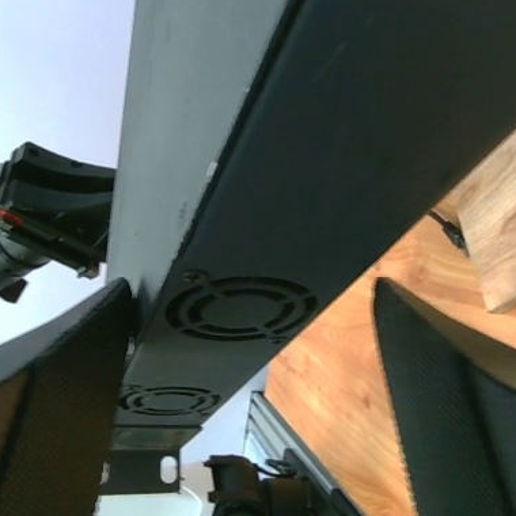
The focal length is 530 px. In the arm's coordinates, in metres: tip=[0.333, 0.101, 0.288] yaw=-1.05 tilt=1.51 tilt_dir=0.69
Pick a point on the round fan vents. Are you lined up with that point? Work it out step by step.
Round fan vents: at (238, 304)
Spot straight below the gripper: (255, 292)
Offset right in the picture ≈ 0.018 m (measured parallel to the ground, though from here the point appears left of the landing spot)
Offset up in the picture ≈ -0.011 m
Picture right, in the arm's axes = (cos(yaw), sin(yaw)) = (cos(-1.05), sin(-1.05)) = (0.498, -0.867)
Picture up, in the arm's axes = (-sin(yaw), cos(yaw)) = (0.867, 0.498)
Move = offset right · picture right + offset up · picture up = 0.018 · (0.498, -0.867) + (-0.011) · (0.867, 0.498) = (-0.001, -0.021) m
New position = tip + move = (0.333, 0.101) + (-0.001, -0.021) = (0.332, 0.080) m
Length of the move = √((-0.001)² + (-0.021)²) = 0.021 m
Lined up (within 0.02 m)? 0.021 ≥ 0.02, so no
